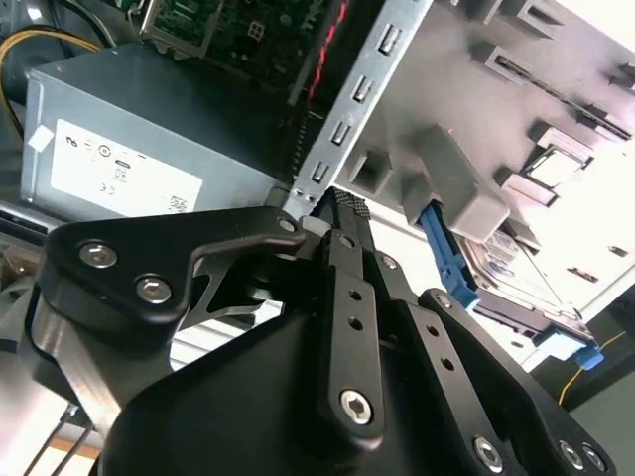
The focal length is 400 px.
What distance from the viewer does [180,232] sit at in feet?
0.290

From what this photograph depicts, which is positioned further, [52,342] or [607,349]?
[607,349]

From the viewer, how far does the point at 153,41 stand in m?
0.285

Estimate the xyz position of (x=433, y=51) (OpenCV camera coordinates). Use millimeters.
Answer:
(95, -149, 315)

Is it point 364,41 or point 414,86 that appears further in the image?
point 414,86

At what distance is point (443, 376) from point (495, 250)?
0.264 meters

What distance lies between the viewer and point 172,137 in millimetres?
203

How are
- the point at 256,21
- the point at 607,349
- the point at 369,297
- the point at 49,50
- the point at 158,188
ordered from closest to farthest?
the point at 369,297
the point at 158,188
the point at 256,21
the point at 49,50
the point at 607,349

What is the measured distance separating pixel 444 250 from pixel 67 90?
25.6 cm

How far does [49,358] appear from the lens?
0.260 feet

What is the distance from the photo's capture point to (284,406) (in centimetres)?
6.6

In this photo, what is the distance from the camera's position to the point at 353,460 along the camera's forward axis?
0.199ft

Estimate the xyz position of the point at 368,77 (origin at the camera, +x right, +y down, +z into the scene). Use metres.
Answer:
(0.023, -0.068, 0.169)

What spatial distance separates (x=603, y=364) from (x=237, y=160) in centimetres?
206.6

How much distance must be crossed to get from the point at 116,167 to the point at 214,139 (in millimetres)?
55

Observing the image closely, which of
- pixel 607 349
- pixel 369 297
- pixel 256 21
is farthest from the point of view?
pixel 607 349

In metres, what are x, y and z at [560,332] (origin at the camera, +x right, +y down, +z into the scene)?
(0.165, 0.065, 0.263)

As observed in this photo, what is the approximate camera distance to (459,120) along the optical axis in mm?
342

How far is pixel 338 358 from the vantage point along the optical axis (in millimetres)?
72

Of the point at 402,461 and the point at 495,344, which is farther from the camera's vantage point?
the point at 495,344

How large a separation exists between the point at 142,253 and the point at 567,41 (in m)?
0.361

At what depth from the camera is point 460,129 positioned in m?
0.346

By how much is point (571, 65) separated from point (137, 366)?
0.377 metres
